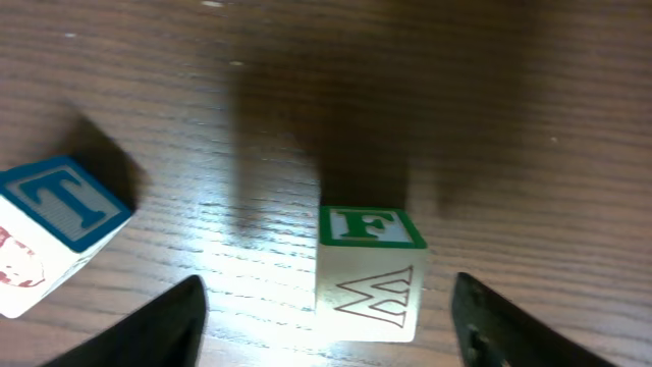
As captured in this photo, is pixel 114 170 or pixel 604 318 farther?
pixel 604 318

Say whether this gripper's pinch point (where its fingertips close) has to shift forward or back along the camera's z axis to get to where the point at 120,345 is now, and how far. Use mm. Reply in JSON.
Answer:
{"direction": "back", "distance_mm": 36}

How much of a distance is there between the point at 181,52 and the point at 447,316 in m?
0.133

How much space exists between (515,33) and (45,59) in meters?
0.144

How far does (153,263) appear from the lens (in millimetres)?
120

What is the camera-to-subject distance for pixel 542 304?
0.420 feet

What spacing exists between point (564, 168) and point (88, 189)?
15.9 cm

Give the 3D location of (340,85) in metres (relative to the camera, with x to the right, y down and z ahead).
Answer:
(0.006, -0.030, 0.104)

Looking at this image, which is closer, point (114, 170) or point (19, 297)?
point (19, 297)

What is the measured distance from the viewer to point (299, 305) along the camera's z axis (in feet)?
0.415

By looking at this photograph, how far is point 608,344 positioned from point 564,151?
8.7 centimetres

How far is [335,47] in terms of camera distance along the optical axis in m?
0.100

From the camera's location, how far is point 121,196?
11.2cm

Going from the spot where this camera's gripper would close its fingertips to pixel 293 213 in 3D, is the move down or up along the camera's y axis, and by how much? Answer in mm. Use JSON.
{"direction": "up", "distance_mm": 24}

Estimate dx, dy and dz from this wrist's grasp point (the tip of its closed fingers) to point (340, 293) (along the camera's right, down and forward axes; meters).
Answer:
(0.005, -0.004, -0.003)

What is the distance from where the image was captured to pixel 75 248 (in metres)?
0.088

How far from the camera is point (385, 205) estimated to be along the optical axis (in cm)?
11.5

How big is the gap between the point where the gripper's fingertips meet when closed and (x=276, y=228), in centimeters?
3.3

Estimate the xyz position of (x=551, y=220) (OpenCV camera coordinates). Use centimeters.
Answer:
(8.2, 1.4, 11.8)

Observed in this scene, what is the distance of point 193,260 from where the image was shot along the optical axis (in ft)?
0.394

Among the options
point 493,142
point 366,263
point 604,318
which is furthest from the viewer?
point 604,318

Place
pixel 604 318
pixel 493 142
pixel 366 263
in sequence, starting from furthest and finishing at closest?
pixel 604 318 > pixel 493 142 > pixel 366 263

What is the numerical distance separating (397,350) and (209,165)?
0.103 m

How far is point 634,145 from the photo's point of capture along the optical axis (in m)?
0.111

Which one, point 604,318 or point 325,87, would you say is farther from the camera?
point 604,318

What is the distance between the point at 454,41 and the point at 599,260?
0.325 ft

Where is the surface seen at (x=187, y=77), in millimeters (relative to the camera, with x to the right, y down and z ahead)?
(-42, -32, 102)
